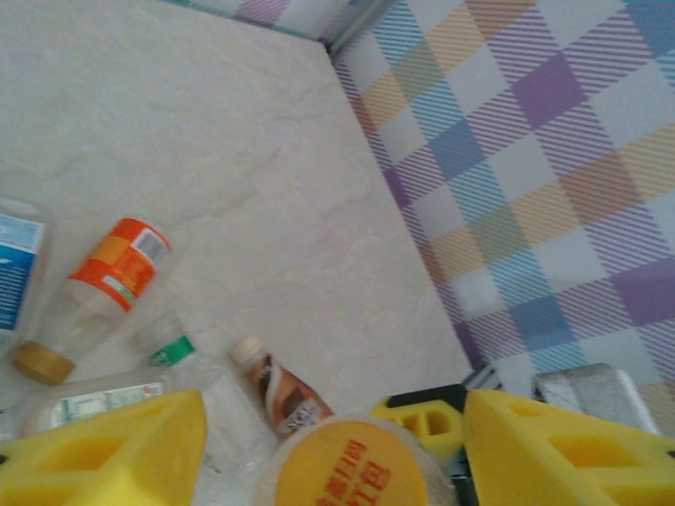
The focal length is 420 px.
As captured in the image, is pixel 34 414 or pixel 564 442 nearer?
pixel 564 442

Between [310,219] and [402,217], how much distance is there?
24.0 cm

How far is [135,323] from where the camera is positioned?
40.4 cm

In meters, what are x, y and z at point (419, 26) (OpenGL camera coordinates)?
(0.166, 0.431, -0.778)

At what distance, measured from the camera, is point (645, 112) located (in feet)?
1.91

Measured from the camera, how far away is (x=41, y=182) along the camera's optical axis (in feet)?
1.29

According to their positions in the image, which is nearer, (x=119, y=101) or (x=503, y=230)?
(x=119, y=101)

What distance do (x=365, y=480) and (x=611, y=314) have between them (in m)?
0.73

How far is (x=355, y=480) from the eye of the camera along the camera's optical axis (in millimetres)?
81

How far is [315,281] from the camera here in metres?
0.58

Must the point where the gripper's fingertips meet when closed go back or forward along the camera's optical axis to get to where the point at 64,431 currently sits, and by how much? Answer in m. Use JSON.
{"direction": "back", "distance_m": 0.023}

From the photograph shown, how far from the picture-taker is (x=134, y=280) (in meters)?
0.36

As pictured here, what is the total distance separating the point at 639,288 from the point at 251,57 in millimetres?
711

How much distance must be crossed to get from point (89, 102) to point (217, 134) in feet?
0.52

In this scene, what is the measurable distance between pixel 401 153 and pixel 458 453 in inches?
28.86

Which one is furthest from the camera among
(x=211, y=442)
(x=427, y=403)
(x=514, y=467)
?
(x=211, y=442)

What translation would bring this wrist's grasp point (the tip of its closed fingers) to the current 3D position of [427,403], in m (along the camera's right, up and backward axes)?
(0.044, -0.034, -0.099)

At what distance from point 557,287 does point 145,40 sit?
735 mm

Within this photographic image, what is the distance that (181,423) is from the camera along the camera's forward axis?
0.259ft

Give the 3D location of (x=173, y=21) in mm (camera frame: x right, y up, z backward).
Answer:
(-227, 335, -589)

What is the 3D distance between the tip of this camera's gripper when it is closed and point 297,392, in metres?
0.36

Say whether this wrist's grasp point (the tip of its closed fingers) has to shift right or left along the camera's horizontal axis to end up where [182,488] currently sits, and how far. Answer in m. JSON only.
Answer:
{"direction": "left", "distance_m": 0.030}

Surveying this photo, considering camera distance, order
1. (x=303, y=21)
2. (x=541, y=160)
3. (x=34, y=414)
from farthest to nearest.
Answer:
(x=303, y=21) → (x=541, y=160) → (x=34, y=414)

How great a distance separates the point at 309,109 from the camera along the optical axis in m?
0.73

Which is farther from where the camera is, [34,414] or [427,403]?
[34,414]

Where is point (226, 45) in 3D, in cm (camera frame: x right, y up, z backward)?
(-16.5, 32.7, -64.4)

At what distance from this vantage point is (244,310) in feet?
1.60
